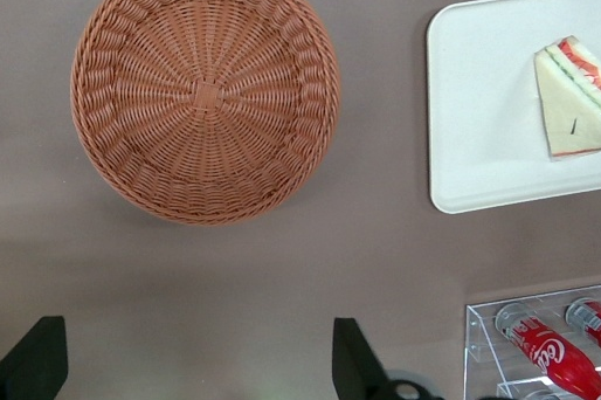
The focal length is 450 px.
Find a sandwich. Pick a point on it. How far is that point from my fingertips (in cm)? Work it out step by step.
Where the fingertips would meet: pixel (203, 324), depth ≈ 16.3 cm
Sandwich: pixel (571, 109), depth ≈ 53.4 cm
Ahead = object depth − fingertip depth = 53.4 − 16.3 = 37.1 cm
Right of the fingertips ≈ 40.9 cm
Down from the fingertips ≈ -13.5 cm
Distance = √(ahead² + right² + down²) = √(37.1² + 40.9² + (-13.5)²) = 56.8 cm
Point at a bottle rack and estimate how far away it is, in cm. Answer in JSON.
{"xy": [486, 365], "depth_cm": 69.2}
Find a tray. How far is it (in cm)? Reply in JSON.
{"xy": [479, 103], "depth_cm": 57.0}
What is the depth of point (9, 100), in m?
0.535
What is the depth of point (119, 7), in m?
0.467
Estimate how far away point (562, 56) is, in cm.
54.2
